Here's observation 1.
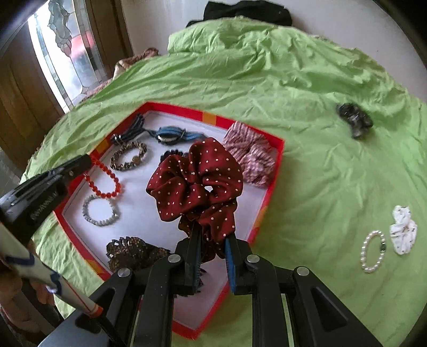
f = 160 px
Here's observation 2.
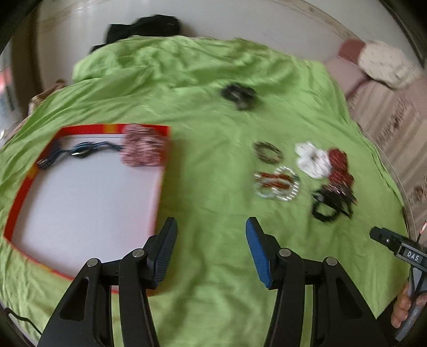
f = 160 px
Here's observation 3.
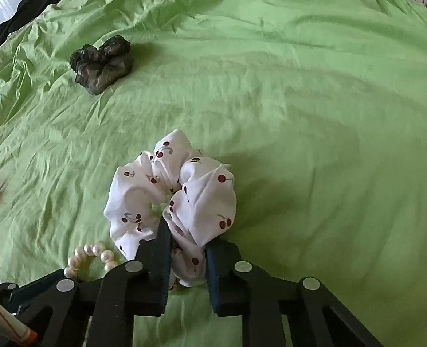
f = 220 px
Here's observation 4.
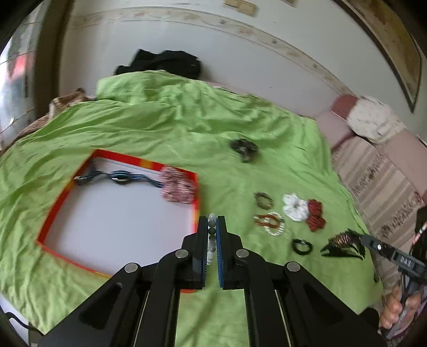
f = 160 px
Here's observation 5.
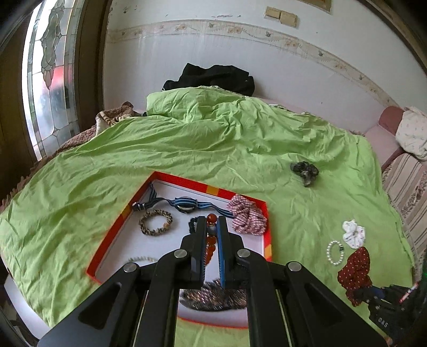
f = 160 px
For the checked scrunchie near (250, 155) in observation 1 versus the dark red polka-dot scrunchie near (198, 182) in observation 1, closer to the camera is the dark red polka-dot scrunchie.
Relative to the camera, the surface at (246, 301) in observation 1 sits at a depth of 13 cm.
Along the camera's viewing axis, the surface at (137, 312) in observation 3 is 6 cm out.
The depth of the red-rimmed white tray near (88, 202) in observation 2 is 18 cm.
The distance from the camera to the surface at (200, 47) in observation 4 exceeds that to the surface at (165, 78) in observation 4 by 9 cm.
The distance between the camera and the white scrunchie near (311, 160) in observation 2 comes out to 29 cm.
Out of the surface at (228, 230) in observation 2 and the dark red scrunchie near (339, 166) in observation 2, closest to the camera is the surface at (228, 230) in observation 2.
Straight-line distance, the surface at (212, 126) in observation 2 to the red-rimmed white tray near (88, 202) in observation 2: 28 cm.
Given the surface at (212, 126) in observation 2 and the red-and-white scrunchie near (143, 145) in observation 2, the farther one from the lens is the surface at (212, 126) in observation 2.
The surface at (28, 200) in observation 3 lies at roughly 18 cm from the camera.
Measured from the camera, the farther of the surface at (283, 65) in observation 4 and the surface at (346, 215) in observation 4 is the surface at (283, 65) in observation 4.
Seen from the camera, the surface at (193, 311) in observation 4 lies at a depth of 17 cm.
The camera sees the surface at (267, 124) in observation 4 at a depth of 64 cm.
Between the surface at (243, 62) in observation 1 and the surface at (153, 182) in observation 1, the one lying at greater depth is the surface at (243, 62) in observation 1.
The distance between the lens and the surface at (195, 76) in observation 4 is 67 cm.
